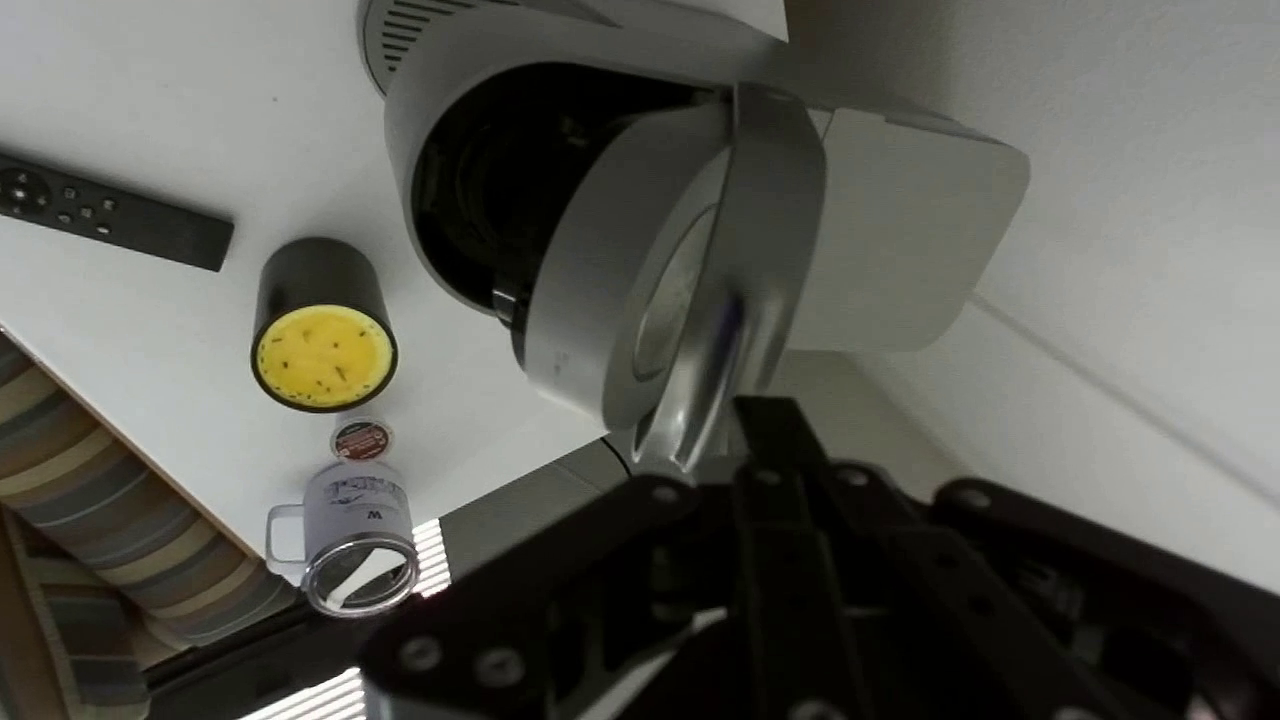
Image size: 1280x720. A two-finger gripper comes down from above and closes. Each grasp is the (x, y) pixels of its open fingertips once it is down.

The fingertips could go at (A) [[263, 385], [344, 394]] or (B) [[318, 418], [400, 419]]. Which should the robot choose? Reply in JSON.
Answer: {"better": "B", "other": "finger_hits_object"}

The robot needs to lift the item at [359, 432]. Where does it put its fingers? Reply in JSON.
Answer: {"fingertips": [[316, 419], [402, 418]]}

